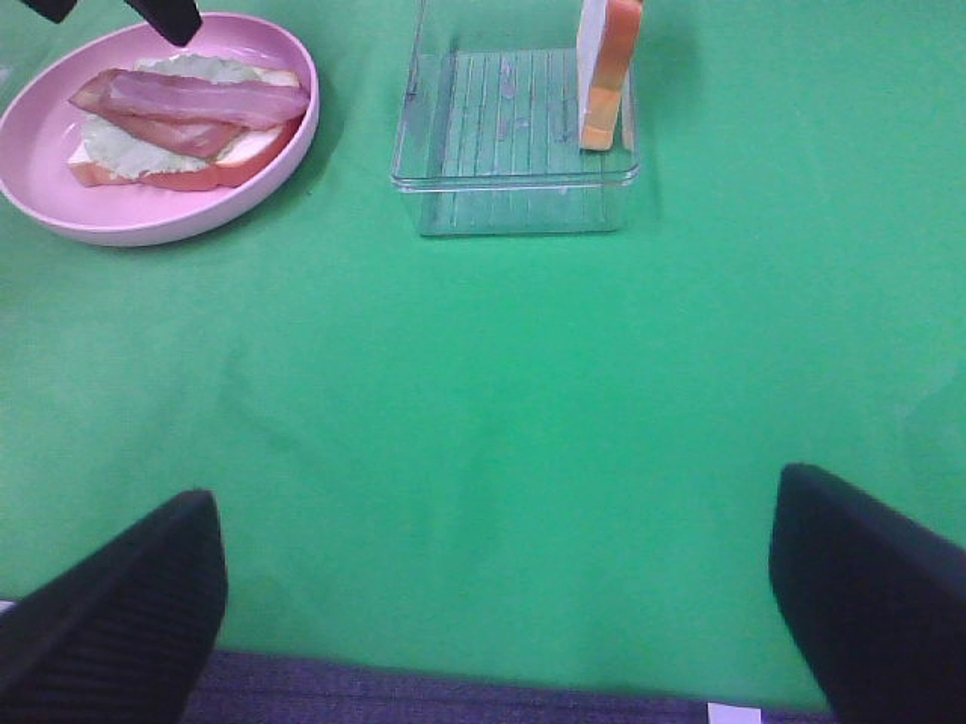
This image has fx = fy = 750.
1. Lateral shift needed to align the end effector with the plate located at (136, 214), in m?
0.201 to the left
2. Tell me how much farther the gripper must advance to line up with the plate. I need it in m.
0.356
